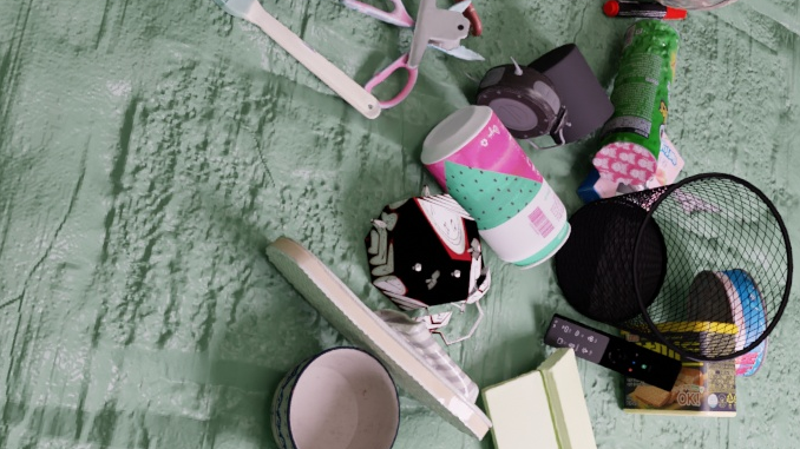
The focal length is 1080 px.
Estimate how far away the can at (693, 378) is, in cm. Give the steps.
Endpoints: (625, 379), (736, 379)
Physical size ~ 12.6 cm
Size in the image = 736 - 625 = 111 px
Distance = focal length * physical size / size in the image = 1080 * 12.6 / 111 = 122.6 cm
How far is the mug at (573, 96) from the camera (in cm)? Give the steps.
Endpoints: (553, 49), (593, 134)
Physical size ~ 10.7 cm
Size in the image = sqrt((593 - 553)**2 + (134 - 49)**2) = 94 px
Distance = focal length * physical size / size in the image = 1080 * 10.7 / 94 = 122.9 cm
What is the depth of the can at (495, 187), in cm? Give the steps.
Endpoints: (442, 120), (551, 258)
Physical size ~ 18.2 cm
Size in the image = sqrt((551 - 442)**2 + (258 - 120)**2) = 176 px
Distance = focal length * physical size / size in the image = 1080 * 18.2 / 176 = 111.7 cm
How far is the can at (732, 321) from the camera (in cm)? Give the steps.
Endpoints: (736, 268), (736, 374)
Physical size ~ 12.6 cm
Size in the image = 374 - 268 = 106 px
Distance = focal length * physical size / size in the image = 1080 * 12.6 / 106 = 128.4 cm
